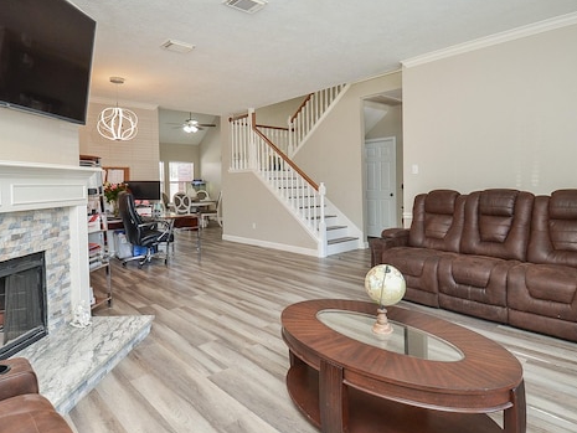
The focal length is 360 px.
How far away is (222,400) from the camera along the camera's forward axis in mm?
2100

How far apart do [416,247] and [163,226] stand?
13.4 feet

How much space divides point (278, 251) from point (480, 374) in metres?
5.15

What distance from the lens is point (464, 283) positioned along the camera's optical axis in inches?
124

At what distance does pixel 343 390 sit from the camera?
5.08 ft

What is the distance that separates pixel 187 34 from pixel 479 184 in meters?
3.58

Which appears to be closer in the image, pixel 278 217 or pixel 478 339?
pixel 478 339

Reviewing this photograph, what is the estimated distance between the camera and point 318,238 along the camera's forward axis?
5948 millimetres

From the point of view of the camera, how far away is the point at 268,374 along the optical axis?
2.36 metres

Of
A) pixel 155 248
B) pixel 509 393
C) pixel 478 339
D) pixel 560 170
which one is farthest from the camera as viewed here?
pixel 155 248

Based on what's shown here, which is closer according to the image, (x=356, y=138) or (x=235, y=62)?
(x=235, y=62)

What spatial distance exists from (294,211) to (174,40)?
11.0ft

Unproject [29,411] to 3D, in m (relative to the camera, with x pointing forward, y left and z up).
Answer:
(1.28, 0.89, -0.67)

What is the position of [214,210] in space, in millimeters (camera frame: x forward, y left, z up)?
(11551, 2362, 213)

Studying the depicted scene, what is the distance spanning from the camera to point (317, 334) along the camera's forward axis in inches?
71.2

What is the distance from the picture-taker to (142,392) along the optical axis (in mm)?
2206

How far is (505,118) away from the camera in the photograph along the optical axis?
3824 mm

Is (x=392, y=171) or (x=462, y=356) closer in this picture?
(x=462, y=356)

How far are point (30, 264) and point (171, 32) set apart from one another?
2.49m

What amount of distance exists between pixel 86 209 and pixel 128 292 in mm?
1451

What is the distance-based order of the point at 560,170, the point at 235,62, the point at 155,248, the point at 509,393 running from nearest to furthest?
the point at 509,393 → the point at 560,170 → the point at 235,62 → the point at 155,248

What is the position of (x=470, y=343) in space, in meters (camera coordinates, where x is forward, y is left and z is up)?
(1.68, -0.85, -0.59)

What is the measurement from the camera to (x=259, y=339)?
287 cm
